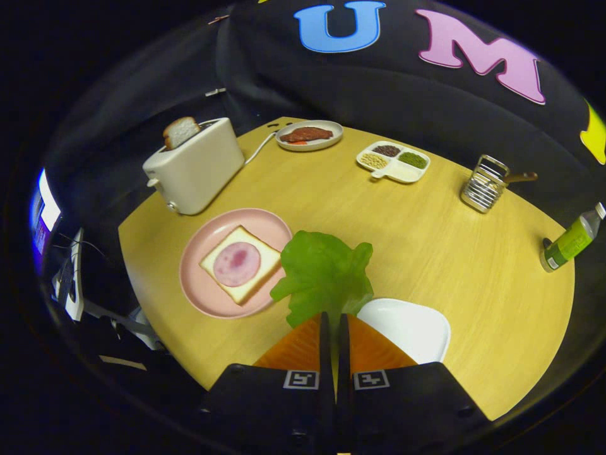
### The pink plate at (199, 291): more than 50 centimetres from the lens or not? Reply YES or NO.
NO

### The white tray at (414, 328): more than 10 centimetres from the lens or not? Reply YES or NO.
YES

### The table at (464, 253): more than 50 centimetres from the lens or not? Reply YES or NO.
NO

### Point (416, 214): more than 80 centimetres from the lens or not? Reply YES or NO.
NO

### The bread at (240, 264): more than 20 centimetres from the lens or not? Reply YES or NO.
YES

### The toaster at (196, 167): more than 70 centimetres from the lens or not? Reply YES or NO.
NO

